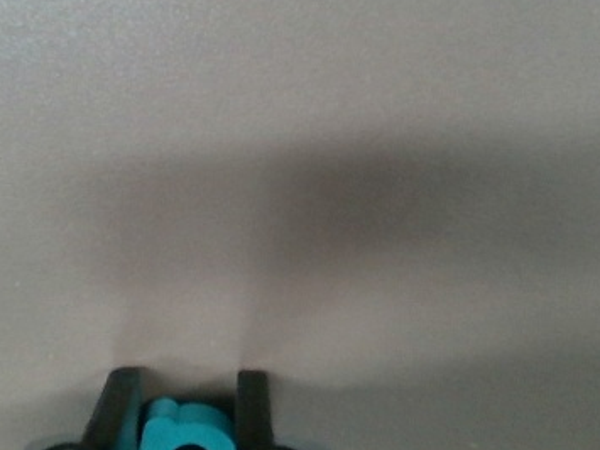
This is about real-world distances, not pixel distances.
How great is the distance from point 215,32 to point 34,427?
0.106 meters

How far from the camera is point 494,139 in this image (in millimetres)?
148

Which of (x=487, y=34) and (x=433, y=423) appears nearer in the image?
(x=487, y=34)

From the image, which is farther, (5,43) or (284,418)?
(284,418)

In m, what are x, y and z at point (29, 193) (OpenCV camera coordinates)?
(-0.063, -0.007, 0.146)

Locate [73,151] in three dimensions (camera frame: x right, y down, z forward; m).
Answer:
(-0.052, -0.017, 0.144)

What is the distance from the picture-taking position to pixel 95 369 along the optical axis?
0.158m

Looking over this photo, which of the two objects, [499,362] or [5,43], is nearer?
[5,43]

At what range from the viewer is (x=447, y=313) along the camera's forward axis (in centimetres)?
15.8

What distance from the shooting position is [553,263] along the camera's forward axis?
0.512 ft

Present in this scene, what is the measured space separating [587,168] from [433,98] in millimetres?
38

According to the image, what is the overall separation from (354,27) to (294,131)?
0.085ft

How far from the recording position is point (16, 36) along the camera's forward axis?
138 mm

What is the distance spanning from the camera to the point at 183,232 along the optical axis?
0.150 metres

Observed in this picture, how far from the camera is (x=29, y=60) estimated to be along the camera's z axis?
139 mm

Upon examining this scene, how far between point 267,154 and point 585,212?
0.072m

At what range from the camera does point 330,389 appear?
16.1 centimetres

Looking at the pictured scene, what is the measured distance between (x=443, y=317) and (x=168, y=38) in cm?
9.0

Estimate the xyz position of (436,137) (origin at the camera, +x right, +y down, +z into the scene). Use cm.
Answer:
(3.0, -1.9, 14.8)

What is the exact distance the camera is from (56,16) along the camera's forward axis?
0.137 metres

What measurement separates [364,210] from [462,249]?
0.024 metres
